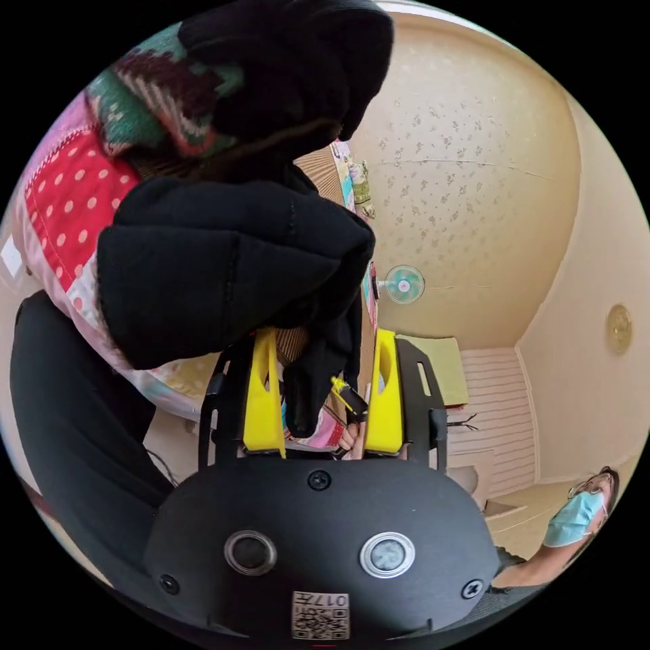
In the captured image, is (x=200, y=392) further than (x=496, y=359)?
No

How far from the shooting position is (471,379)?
2.604 metres

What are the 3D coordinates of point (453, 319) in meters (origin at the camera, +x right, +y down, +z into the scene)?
(1.914, -0.176, 2.498)

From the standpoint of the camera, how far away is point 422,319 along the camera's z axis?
2.634 metres

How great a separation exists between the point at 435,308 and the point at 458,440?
1.999 meters

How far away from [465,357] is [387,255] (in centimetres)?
237.3

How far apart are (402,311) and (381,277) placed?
27.03 inches

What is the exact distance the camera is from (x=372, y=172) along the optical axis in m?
1.352

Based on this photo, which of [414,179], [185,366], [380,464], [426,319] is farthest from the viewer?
[426,319]

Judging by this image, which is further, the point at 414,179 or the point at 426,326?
the point at 426,326

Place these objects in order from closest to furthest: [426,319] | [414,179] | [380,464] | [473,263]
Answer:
[380,464]
[414,179]
[473,263]
[426,319]

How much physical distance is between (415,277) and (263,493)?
2.100 metres

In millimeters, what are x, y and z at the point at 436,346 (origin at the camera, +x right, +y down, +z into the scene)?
(1783, 249, 2803)

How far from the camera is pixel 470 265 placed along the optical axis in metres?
1.824

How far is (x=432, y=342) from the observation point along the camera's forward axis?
284.4cm

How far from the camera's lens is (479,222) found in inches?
55.91

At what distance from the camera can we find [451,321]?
8.339 ft

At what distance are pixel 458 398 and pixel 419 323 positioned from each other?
4.180 ft

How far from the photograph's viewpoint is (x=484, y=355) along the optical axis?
9.041ft

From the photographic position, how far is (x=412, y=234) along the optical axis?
175.1cm

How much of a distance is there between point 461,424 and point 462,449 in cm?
38.3

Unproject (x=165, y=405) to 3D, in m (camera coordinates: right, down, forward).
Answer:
(-0.240, 0.110, 0.211)

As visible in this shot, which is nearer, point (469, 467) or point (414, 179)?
point (414, 179)
